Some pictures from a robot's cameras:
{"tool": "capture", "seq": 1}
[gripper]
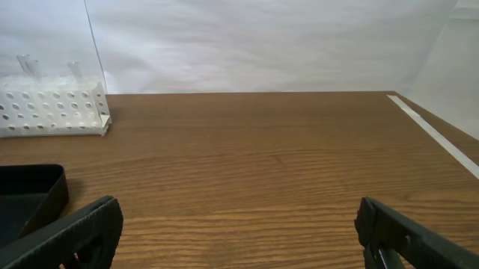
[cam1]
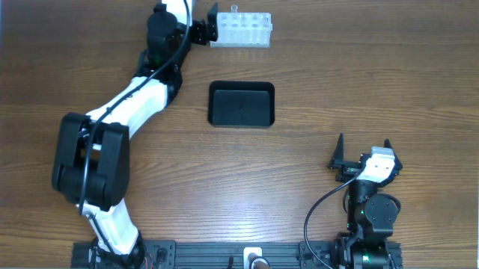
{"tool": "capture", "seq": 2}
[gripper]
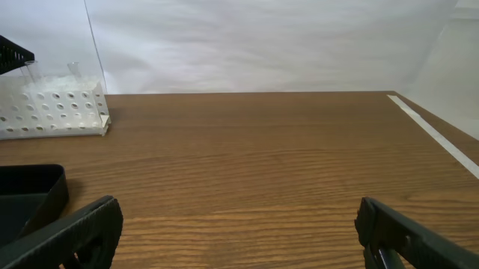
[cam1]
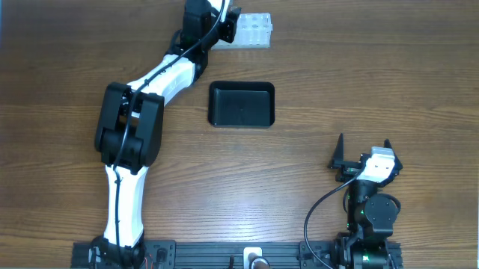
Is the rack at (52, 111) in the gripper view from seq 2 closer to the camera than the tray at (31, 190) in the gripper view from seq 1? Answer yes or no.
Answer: no
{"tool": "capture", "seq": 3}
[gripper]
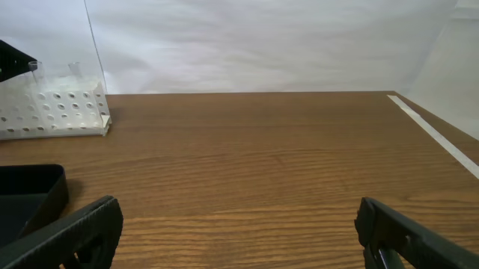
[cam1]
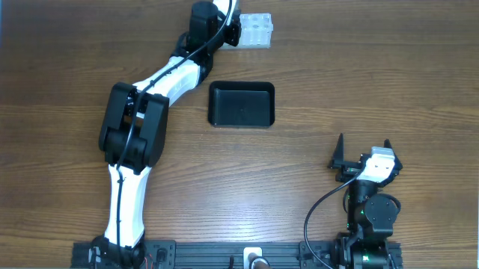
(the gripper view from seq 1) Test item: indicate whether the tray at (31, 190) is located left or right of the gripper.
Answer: left
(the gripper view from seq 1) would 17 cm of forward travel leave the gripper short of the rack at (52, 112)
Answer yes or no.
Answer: yes
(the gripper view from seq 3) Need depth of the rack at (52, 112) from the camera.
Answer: 40 cm
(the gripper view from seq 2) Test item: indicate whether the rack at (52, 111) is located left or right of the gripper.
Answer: left
